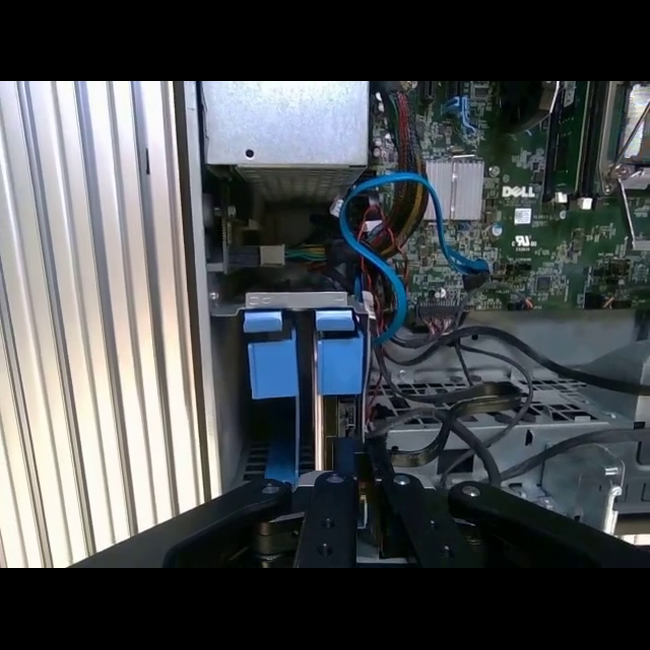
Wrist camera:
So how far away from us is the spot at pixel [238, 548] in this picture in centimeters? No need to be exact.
The spot at pixel [238, 548] appears at a camera distance of 9 cm.
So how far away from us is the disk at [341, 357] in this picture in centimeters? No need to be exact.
The estimated depth of the disk at [341, 357] from the camera is 18 cm.
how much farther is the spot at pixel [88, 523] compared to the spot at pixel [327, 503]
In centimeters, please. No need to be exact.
Measured from the camera, the spot at pixel [88, 523] sits behind the spot at pixel [327, 503] by 26 cm.
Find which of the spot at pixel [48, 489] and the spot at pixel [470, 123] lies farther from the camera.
Between the spot at pixel [48, 489] and the spot at pixel [470, 123], the object deeper in the scene is the spot at pixel [48, 489].
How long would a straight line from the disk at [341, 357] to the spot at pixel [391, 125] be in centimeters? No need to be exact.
Measured point to point, the disk at [341, 357] and the spot at pixel [391, 125] are 14 cm apart.
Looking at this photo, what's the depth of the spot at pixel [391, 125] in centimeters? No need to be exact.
The spot at pixel [391, 125] appears at a camera distance of 23 cm.
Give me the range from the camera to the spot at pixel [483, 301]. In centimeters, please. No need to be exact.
Seen from the camera, the spot at pixel [483, 301] lies at a depth of 32 cm.
